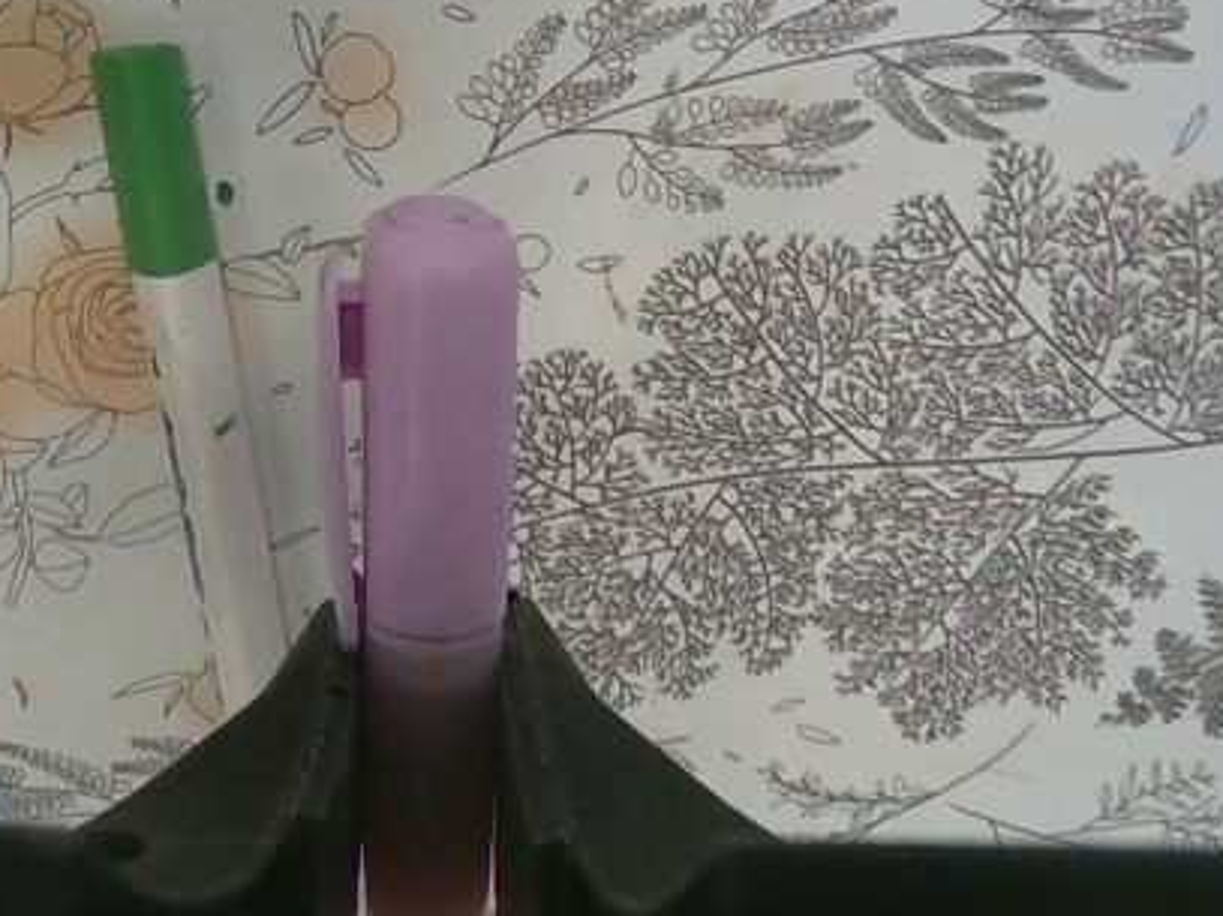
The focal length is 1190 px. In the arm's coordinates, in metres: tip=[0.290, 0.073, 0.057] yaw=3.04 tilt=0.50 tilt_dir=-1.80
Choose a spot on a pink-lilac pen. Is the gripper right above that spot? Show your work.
Pink-lilac pen: pixel (437, 400)
Spot straight below the gripper: (434, 624)
Offset right in the image ≈ -0.002 m
Offset up in the image ≈ 0.039 m
Image right, in the arm's axes = (cos(yaw), sin(yaw)) = (cos(3.04), sin(3.04)) = (-0.995, 0.101)
Image up, in the arm's axes = (-sin(yaw), cos(yaw)) = (-0.101, -0.995)
Move = offset right × image right + offset up × image up = -0.002 × (-0.995, 0.101) + 0.039 × (-0.101, -0.995) = (-0.002, -0.039) m
New position = tip + move = (0.290, 0.073) + (-0.002, -0.039) = (0.288, 0.034) m
Distance to move = √((-0.002)² + (-0.039)²) = 0.039 m
Lined up (within 0.02 m)? 0.039 ≥ 0.02, so no
